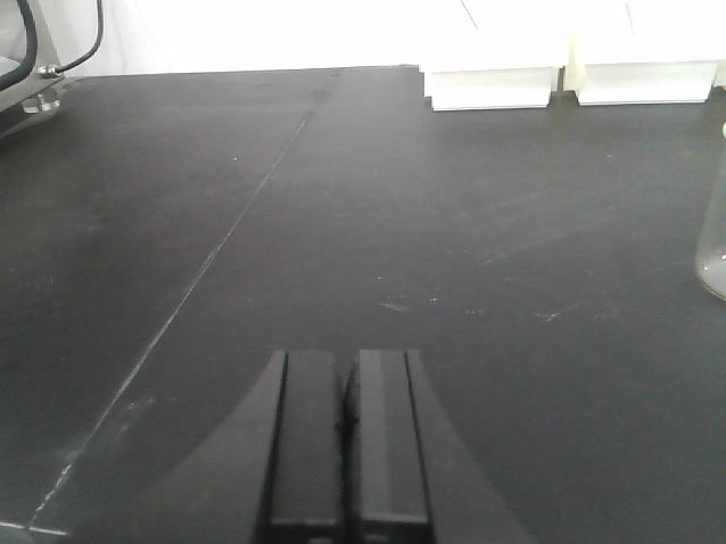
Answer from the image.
Q: So how much further back is the bare countertop @ column 228, row 227 than the point at column 572, row 374, then? Answer in a sentence.
A: The distance from the camera to the bare countertop @ column 228, row 227 exceeds that to the point at column 572, row 374 by 16.9 cm.
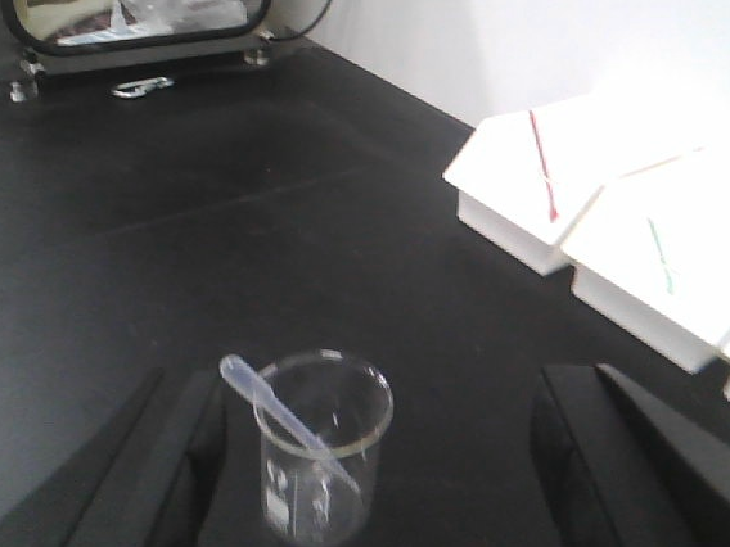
Q: So how much further back is the point at column 289, row 131 than the point at column 653, row 150, then? Answer in a sentence.
A: The distance from the camera to the point at column 289, row 131 exceeds that to the point at column 653, row 150 by 20.9 cm.
